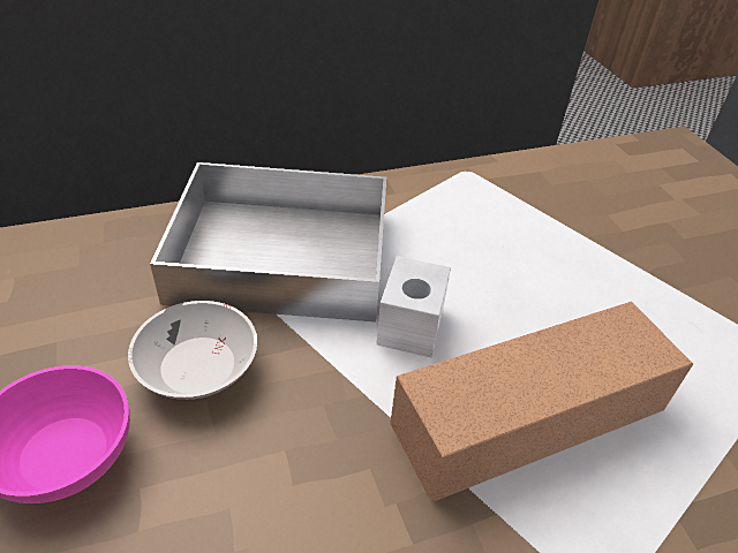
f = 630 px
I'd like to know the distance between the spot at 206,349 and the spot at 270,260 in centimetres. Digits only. 12
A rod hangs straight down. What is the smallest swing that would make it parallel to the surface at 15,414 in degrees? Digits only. 32
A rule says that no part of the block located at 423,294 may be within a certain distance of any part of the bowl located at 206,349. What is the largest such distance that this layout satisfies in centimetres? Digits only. 10
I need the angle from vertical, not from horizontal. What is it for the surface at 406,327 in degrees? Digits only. 0
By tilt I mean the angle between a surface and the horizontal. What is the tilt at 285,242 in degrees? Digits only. 0
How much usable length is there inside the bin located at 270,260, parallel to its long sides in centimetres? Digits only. 19
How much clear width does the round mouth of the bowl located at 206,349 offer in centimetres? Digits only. 9
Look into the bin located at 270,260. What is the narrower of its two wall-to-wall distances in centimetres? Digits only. 15
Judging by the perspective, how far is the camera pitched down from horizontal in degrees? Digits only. 43
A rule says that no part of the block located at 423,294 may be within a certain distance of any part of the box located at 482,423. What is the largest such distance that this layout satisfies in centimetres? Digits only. 5
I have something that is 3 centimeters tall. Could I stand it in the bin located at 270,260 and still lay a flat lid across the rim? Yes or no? Yes
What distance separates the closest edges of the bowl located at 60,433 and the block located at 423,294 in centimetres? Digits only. 21
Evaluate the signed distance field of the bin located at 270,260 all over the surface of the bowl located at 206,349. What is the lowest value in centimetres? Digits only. 2
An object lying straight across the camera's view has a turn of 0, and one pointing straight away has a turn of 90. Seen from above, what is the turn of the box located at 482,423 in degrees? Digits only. 23
